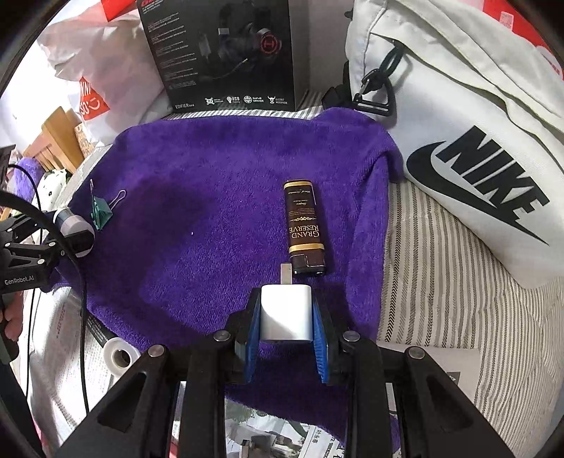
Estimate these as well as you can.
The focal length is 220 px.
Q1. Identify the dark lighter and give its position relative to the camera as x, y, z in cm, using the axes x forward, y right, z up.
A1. [14.7, 1.2, 0.9]

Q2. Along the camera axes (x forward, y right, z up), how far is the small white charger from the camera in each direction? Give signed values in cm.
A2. [10.3, 0.0, -3.7]

